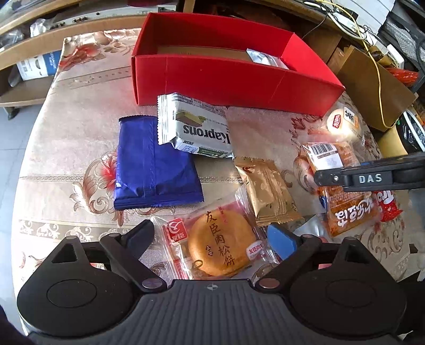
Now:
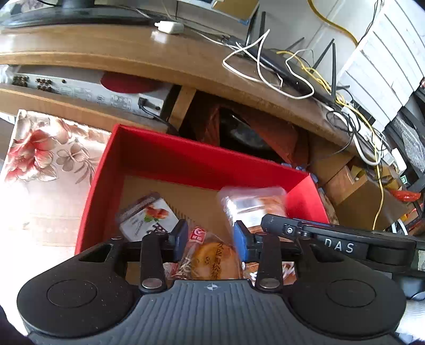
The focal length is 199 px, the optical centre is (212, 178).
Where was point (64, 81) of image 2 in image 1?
[98, 13]
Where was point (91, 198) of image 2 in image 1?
[144, 28]
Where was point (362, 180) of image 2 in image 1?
[350, 49]
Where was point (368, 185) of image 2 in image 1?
[357, 54]
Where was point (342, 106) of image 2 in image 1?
[320, 2]
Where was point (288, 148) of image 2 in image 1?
hidden
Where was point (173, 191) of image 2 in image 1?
[194, 49]
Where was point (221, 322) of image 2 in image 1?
on the gripper
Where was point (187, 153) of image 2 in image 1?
[199, 22]
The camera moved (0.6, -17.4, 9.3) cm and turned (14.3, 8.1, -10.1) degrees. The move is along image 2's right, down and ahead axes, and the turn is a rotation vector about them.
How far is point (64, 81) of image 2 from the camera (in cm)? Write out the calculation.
In image 1: (98, 13)
Lens distortion: too large to triangulate
Depth by eye ≈ 21.9 cm
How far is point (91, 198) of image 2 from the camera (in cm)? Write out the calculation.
In image 1: (144, 28)
Lens distortion: too large to triangulate
Depth by eye ≈ 13.2 cm
